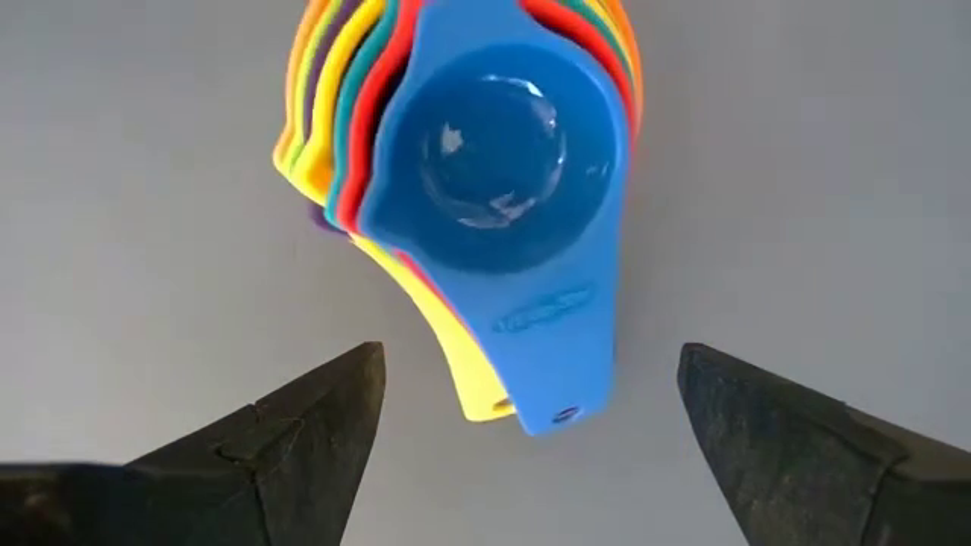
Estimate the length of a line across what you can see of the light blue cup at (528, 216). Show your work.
True size ~ 5.7 cm
Edges: (362, 205), (619, 223)
Apparent size = sqrt((619 - 362)**2 + (223 - 205)**2) = 258 px
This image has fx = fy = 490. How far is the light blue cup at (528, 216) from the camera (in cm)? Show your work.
Depth = focal length * true size / apparent size = 490 * 5.7 / 258 = 10.8 cm
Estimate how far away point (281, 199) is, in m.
0.175
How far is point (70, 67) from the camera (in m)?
0.171
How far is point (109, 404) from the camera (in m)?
0.182
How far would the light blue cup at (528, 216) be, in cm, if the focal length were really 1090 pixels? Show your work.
Depth = focal length * true size / apparent size = 1090 * 5.7 / 258 = 24.1 cm
